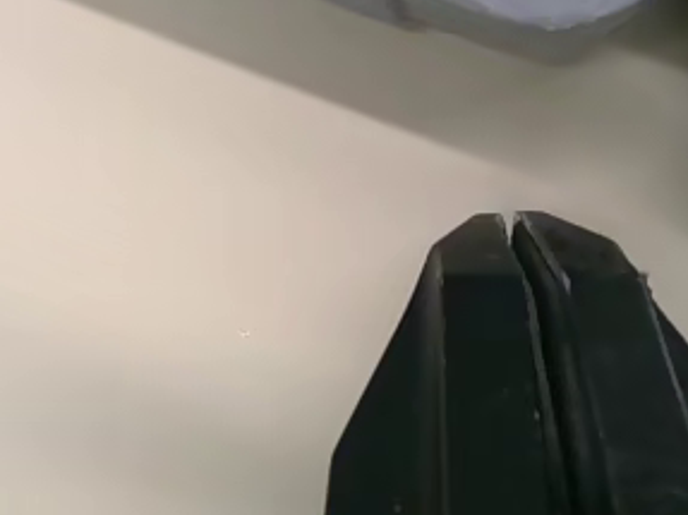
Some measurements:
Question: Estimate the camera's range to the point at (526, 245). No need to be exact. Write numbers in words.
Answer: four inches

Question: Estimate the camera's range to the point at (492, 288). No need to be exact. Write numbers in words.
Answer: three inches

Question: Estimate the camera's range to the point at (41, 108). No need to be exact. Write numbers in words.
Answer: five inches

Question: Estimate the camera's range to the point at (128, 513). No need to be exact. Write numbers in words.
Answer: five inches

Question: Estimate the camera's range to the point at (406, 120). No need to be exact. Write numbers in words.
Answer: four inches

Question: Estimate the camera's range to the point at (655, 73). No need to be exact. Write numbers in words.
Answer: four inches

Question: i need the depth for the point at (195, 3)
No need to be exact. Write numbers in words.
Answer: five inches

